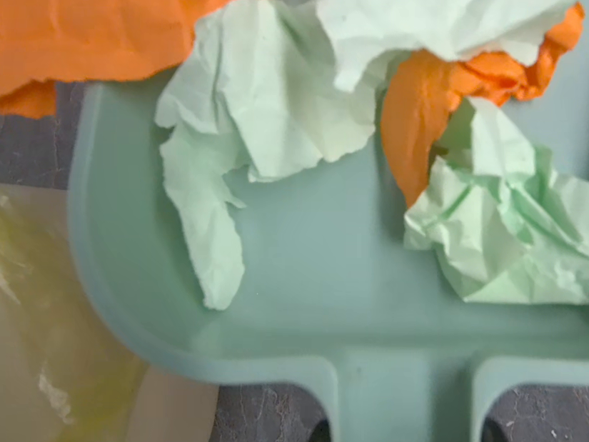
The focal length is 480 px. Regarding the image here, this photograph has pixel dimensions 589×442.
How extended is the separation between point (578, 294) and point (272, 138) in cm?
8.0

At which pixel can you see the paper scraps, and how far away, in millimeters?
(263, 81), 119 millimeters

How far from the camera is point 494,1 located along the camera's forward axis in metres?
0.102

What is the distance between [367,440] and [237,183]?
0.230 ft

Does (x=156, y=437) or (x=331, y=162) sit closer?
(x=331, y=162)

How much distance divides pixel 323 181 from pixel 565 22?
73 mm

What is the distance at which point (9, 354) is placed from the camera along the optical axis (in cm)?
18.5

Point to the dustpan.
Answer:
(323,267)

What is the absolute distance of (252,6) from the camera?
0.385 ft

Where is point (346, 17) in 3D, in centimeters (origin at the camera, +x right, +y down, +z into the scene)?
(1.1, -4.1, 9.9)

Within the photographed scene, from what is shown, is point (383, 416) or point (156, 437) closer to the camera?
point (383, 416)

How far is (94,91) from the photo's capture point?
4.78 inches

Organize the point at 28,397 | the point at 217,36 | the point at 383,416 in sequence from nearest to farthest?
the point at 383,416 < the point at 217,36 < the point at 28,397

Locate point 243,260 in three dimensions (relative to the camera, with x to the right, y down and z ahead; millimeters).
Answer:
(-12, 9, 133)

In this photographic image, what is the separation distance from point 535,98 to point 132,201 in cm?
10.1

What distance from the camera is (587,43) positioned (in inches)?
4.21

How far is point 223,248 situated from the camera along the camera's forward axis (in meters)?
0.131

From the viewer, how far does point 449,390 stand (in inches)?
3.42

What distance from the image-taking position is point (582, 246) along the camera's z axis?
9.7 centimetres
